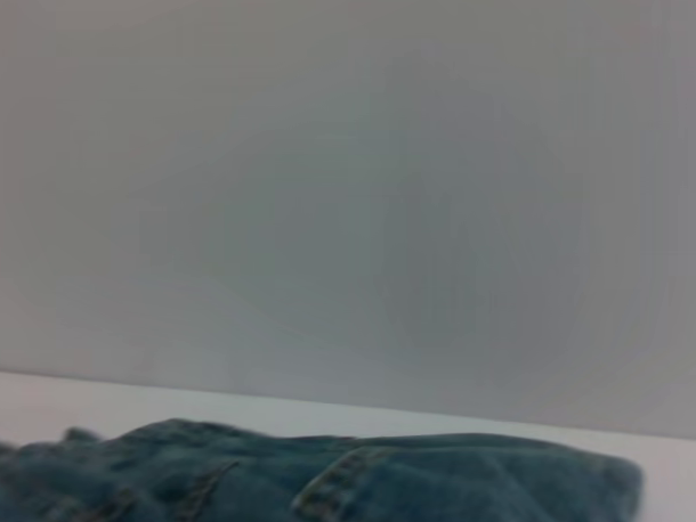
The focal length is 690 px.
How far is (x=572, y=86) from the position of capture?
0.31 m

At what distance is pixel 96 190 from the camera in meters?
0.43

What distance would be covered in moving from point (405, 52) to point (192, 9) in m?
0.12

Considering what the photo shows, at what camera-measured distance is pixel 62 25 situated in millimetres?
397

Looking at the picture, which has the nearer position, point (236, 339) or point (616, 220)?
point (616, 220)

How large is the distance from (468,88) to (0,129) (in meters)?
0.30

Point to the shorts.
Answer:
(325, 479)

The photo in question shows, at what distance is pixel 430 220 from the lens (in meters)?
0.36

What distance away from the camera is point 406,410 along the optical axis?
0.41 meters

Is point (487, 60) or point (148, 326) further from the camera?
point (148, 326)

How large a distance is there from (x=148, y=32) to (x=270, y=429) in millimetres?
234

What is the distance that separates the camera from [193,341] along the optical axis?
1.461ft

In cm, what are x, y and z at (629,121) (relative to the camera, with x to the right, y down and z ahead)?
(12.6, -6.3, 31.1)

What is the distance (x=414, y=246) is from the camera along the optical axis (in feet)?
1.21

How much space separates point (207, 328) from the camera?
0.44 metres

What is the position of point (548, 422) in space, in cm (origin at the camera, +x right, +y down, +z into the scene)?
(10.9, 8.8, 37.9)

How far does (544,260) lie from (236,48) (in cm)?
19.3

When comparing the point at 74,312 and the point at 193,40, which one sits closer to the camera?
the point at 193,40
